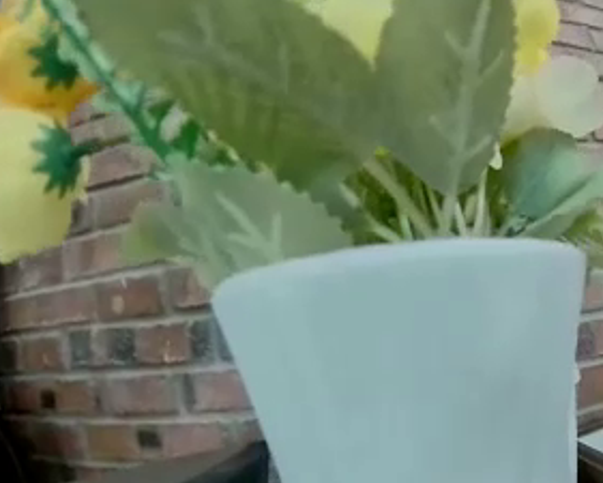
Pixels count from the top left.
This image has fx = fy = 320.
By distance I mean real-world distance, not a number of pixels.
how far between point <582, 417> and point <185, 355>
49.5 centimeters
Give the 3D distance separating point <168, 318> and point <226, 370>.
9.6 centimeters
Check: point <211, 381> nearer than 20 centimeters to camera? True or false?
false
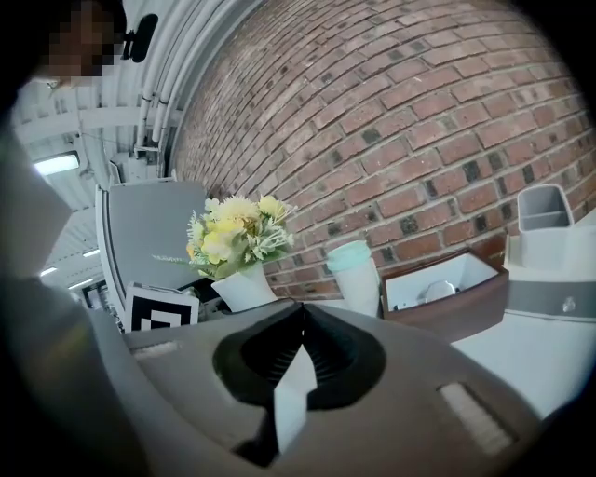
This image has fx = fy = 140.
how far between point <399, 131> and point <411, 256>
31.1 centimeters
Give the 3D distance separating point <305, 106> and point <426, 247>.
53.0 centimeters
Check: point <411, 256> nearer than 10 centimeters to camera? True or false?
false
